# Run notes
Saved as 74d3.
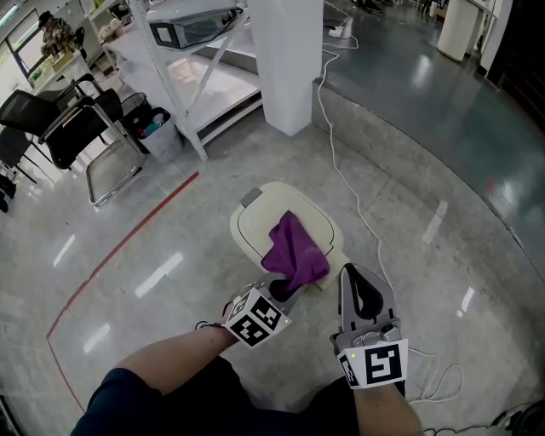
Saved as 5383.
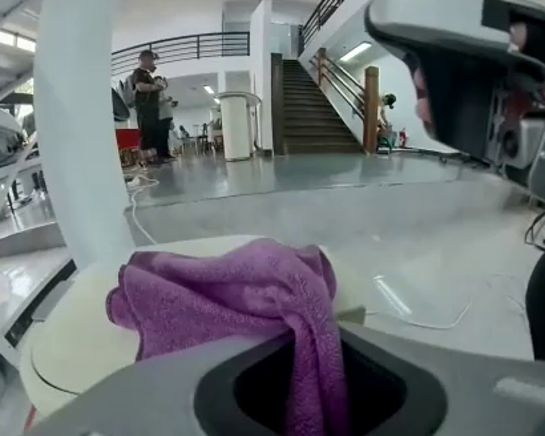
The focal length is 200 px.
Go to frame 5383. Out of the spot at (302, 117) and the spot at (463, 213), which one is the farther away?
The spot at (302, 117).

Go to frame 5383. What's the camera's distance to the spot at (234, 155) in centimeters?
Depth: 227.3 centimetres.

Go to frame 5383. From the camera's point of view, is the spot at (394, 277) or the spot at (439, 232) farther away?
That's the spot at (439, 232).

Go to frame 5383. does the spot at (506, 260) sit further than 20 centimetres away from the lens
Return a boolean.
true

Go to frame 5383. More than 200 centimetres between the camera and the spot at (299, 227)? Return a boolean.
false

